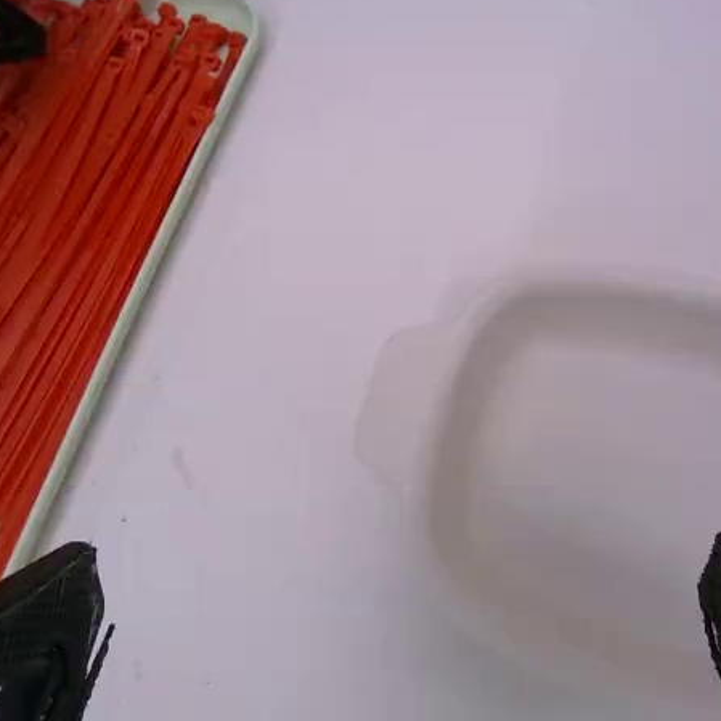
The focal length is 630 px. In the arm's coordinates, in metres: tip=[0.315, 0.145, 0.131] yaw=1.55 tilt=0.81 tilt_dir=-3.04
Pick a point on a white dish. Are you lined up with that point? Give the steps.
White dish: pixel (572, 431)
Going straight down, the gripper lands at: (453, 572)
Gap right in the image ≈ 0.049 m
Gap up in the image ≈ 0.055 m
Image right, in the arm's axes = (cos(yaw), sin(yaw)) = (cos(1.55), sin(1.55)) = (0.021, 1.000)
Image up, in the arm's axes = (-sin(yaw), cos(yaw)) = (-1.000, 0.021)
Move = gap right × image right + gap up × image up = 0.049 × (0.021, 1.000) + 0.055 × (-1.000, 0.021) = (-0.054, 0.050) m
Target = tip + move = (0.315, 0.145) + (-0.054, 0.050) = (0.261, 0.195) m
Distance to move = √((-0.054)² + 0.050²) = 0.074 m
Lined up (within 0.02 m)? 0.074 ≥ 0.02, so no
